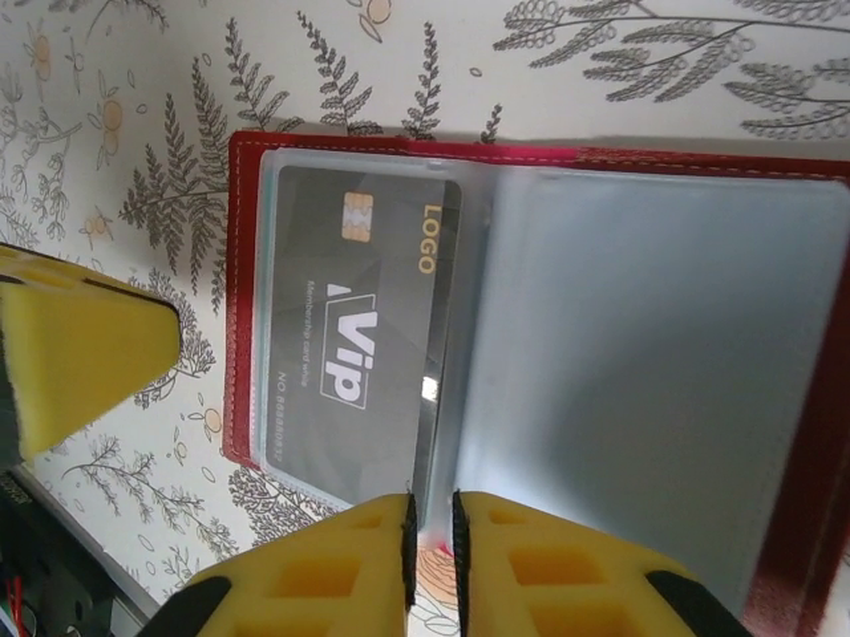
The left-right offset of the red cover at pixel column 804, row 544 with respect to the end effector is 7cm to the right.
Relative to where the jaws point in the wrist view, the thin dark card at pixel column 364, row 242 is 4cm up.
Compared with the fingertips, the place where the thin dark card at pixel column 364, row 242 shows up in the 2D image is higher.
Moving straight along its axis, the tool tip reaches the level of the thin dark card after 5cm.
